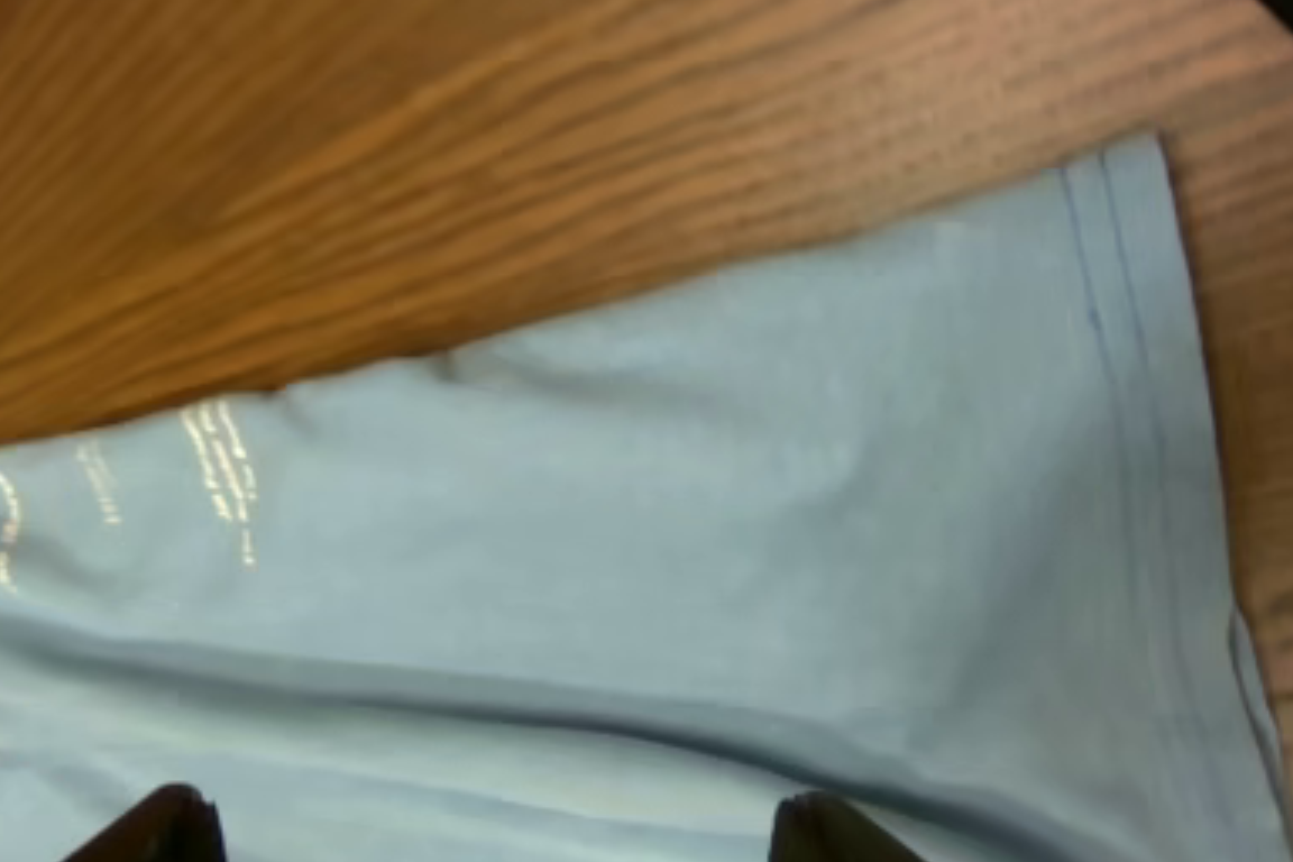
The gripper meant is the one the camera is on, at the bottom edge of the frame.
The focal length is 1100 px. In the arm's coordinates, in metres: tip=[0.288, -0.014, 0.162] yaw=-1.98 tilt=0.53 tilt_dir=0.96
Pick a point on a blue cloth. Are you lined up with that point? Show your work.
Blue cloth: pixel (728, 547)
Going straight down, the gripper lands at: (888, 389)
Offset right in the picture ~ -0.032 m
Offset up in the picture ~ -0.044 m
Picture right, in the arm's axes = (cos(yaw), sin(yaw)) = (cos(-1.98), sin(-1.98)) = (-0.398, -0.917)
Picture up, in the arm's axes = (-sin(yaw), cos(yaw)) = (0.917, -0.398)
Move = offset right * picture right + offset up * picture up = -0.032 * (-0.398, -0.917) + (-0.044) * (0.917, -0.398) = (-0.028, 0.047) m
New position = tip + move = (0.288, -0.014) + (-0.028, 0.047) = (0.260, 0.033) m
Length of the move = sqrt((-0.028)**2 + 0.047**2) = 0.055 m
Lined up (within 0.02 m)? 0.055 >= 0.02, so no
